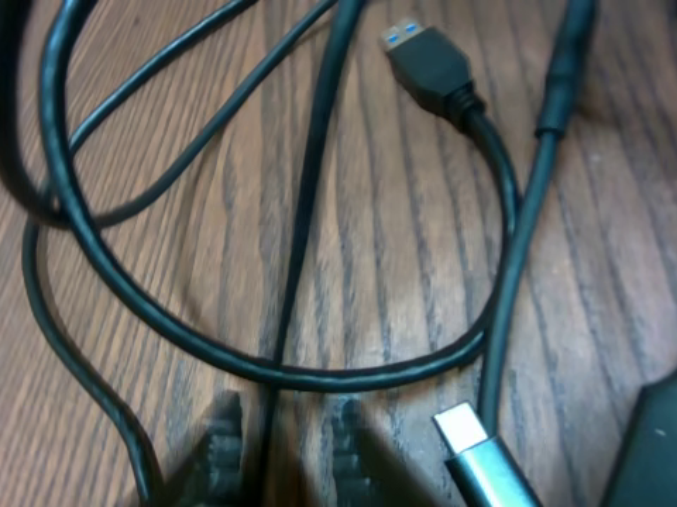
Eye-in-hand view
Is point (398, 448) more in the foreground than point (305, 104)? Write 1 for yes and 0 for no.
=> 1
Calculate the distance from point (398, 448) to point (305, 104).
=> 0.107 metres.
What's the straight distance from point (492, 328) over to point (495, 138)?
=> 0.049 metres.
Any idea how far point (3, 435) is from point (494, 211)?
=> 0.149 metres.
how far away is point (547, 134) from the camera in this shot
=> 0.114 metres.
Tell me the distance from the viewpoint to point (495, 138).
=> 0.119 metres.
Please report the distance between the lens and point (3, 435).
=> 0.123 metres.
